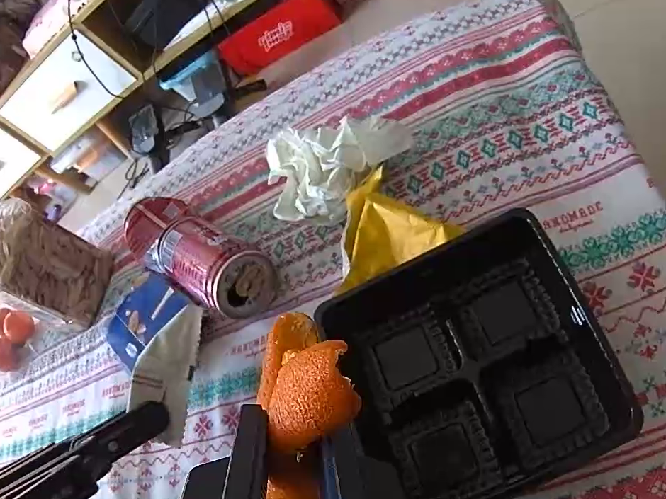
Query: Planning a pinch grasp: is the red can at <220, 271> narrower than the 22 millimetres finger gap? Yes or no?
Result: no
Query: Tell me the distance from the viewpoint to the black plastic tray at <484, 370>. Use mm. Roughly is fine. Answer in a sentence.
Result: The black plastic tray at <484, 370> sits 221 millimetres from the camera.
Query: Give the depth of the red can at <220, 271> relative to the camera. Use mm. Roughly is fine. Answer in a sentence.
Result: Along the camera's viewing axis, the red can at <220, 271> is 333 millimetres out.
